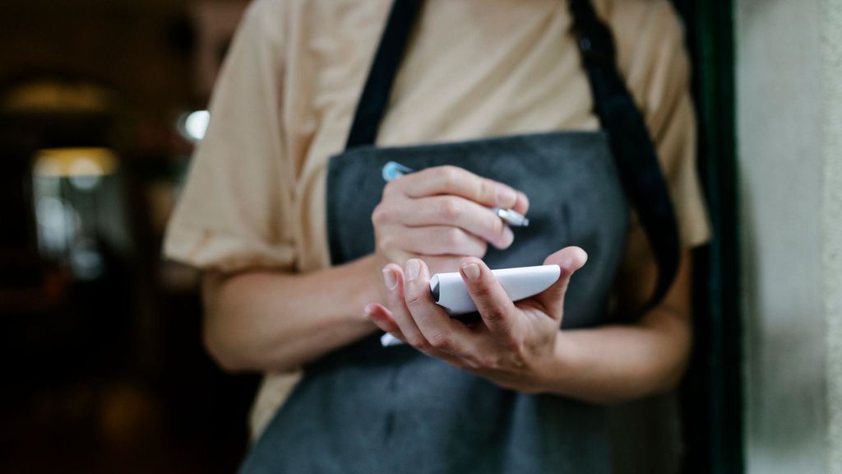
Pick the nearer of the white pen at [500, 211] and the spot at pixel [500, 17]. The white pen at [500, 211].
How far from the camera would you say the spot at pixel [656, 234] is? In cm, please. 94.0 cm.
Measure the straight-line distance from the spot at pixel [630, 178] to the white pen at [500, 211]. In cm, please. 24.5 cm.
